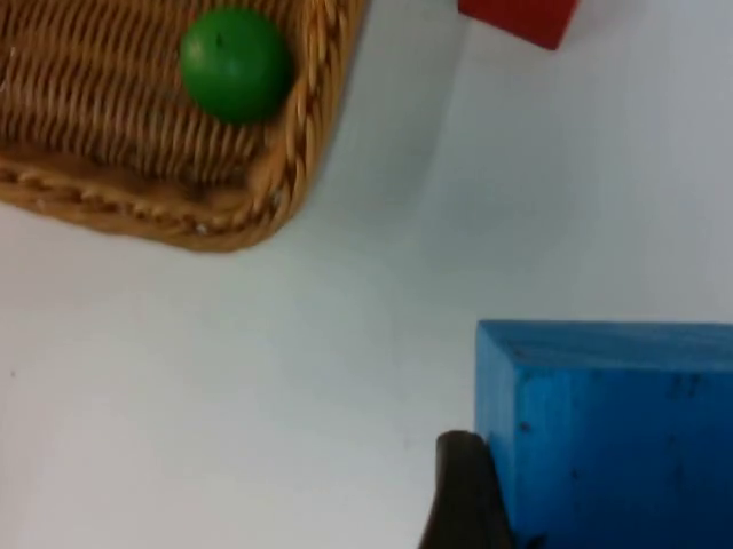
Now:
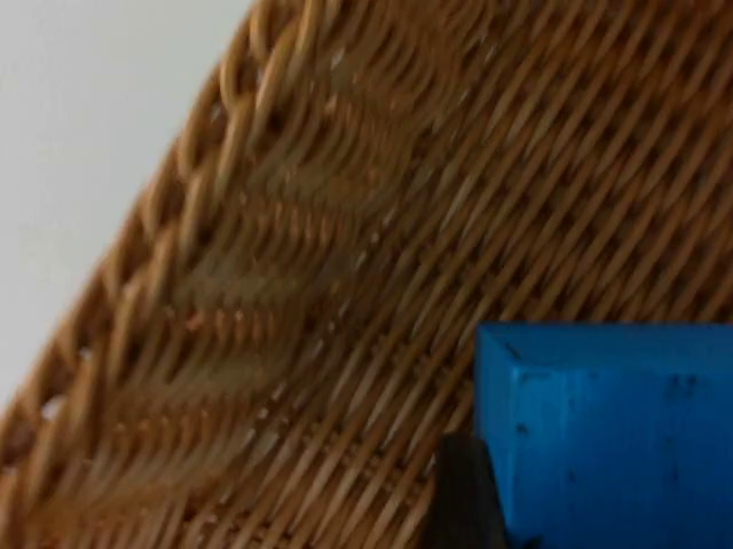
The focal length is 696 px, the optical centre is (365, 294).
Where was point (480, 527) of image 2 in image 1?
on the gripper
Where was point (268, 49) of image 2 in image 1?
out of view
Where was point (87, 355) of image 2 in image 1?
out of view
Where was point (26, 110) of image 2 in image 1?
out of view
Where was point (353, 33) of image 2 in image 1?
out of view
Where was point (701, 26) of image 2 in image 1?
out of view
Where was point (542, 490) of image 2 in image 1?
moved
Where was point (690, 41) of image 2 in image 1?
out of view
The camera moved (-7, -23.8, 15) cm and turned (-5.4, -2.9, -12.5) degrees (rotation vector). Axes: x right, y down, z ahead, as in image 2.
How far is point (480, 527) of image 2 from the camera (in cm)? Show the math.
Same point in image 1: it moves with the camera, so can't triangulate
Estimated depth ~ 8.5 cm
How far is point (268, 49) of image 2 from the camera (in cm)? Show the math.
Same point in image 1: out of view, so can't triangulate
Estimated depth ~ 11.8 cm
